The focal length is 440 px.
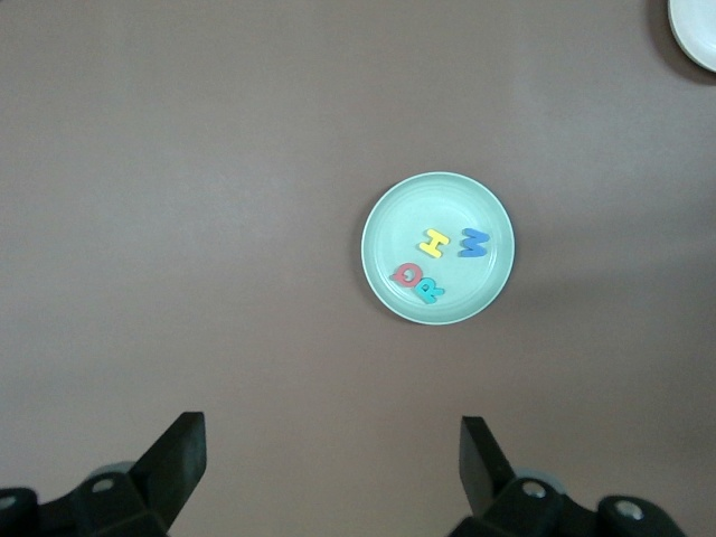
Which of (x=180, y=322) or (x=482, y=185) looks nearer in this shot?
(x=482, y=185)

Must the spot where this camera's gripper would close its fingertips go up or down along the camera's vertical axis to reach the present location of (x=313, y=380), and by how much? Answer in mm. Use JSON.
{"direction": "down", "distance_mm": 90}

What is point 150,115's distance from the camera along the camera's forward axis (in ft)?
1.87

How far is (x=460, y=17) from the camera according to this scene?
1.817 feet

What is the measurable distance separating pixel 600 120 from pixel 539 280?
0.740 feet

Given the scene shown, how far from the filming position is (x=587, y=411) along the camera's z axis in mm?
618

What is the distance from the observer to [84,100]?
56.7 cm

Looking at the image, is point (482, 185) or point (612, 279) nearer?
point (482, 185)

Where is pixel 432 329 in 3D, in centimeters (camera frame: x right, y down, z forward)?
(9.9, 7.8, 60.4)

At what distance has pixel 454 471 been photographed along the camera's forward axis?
62.9 cm

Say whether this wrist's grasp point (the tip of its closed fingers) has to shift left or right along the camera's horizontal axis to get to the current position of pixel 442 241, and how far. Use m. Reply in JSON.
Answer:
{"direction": "right", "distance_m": 0.118}

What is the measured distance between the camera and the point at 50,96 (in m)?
0.57

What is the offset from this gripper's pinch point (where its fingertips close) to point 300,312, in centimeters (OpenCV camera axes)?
(-7.4, -0.8, 43.7)

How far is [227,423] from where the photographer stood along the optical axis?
0.62 metres

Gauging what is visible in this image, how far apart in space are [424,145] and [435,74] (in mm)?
92

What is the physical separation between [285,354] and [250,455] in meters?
0.16

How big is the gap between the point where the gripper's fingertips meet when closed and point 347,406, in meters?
0.47

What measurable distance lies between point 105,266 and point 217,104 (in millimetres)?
270

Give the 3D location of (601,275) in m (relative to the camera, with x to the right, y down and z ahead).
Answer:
(0.331, 0.003, 0.594)

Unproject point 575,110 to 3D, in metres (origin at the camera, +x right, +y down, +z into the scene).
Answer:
(0.283, -0.215, 0.568)

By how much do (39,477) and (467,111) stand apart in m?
0.80

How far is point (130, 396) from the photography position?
24.30 inches

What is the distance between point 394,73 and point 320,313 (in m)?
0.33

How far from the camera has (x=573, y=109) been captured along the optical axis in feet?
1.86
